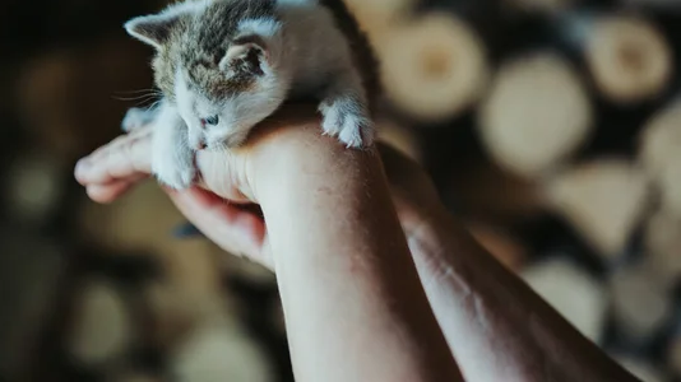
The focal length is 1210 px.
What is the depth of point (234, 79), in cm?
57.1
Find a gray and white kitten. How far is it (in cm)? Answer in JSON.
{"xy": [251, 68], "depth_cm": 56.9}
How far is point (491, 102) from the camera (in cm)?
81.3
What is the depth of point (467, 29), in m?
0.810
